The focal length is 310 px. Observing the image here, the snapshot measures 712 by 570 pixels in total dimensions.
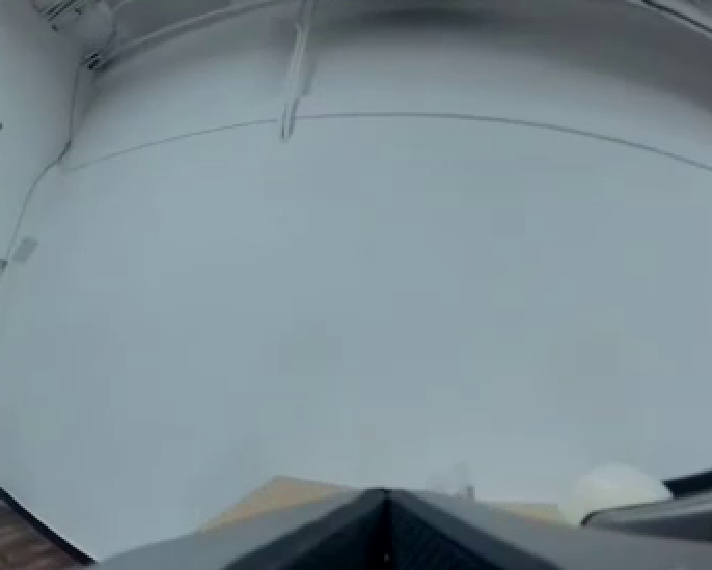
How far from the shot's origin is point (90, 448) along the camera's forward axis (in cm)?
89.9

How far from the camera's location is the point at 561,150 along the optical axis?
983 mm

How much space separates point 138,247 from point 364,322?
37.68 inches

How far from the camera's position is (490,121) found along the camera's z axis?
1056mm

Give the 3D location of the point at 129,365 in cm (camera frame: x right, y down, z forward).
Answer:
(-82.3, 26.5, 97.3)

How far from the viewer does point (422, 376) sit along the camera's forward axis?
2.693 ft

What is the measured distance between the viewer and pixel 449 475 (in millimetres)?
722

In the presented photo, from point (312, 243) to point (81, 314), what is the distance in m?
1.038

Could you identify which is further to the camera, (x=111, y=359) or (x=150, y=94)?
(x=150, y=94)

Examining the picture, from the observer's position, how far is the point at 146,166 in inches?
49.73

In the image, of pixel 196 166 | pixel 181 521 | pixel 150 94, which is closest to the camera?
pixel 181 521

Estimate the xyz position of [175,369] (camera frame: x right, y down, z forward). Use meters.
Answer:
(-0.607, 0.267, 0.940)

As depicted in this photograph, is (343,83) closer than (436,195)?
No

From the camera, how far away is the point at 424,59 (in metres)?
1.209

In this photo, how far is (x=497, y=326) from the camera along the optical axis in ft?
2.733

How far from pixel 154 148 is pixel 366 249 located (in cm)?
114.2

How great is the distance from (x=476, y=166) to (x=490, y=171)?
0.164ft

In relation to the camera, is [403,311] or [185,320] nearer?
[403,311]

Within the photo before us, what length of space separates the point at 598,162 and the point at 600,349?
68.3 cm

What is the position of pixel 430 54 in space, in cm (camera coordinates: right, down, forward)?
(30.6, -100.2, 121.4)

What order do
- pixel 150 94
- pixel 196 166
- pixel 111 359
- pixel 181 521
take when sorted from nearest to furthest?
pixel 181 521 → pixel 111 359 → pixel 196 166 → pixel 150 94

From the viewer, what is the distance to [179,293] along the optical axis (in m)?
1.026

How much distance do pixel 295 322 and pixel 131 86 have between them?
1.826 meters
